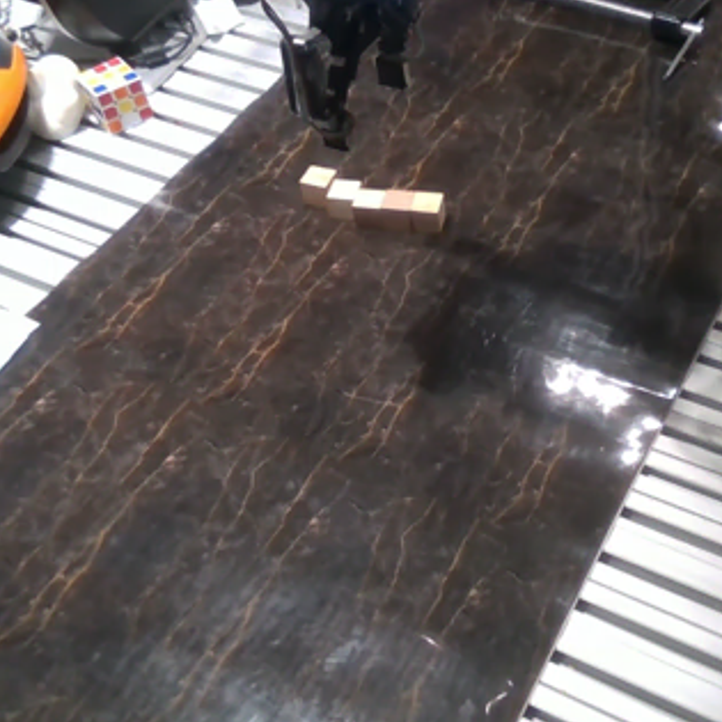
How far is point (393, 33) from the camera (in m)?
0.80
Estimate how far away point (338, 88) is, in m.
0.76
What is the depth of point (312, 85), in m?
0.73
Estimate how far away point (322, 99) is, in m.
0.75
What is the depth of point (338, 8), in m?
0.73
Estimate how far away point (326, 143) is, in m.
0.80
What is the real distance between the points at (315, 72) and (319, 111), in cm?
3.1
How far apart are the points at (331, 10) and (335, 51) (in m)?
0.03
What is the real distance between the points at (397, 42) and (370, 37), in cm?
4.8
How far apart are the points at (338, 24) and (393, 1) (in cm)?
10.7
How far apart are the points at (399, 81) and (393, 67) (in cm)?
1.3
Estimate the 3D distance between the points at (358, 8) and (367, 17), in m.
0.01
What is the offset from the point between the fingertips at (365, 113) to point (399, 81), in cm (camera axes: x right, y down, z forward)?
2.5, -3.0, 1.9
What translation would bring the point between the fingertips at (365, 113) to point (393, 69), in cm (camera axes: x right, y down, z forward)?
2.0, -3.8, 1.4
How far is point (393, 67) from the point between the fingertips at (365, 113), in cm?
4.6
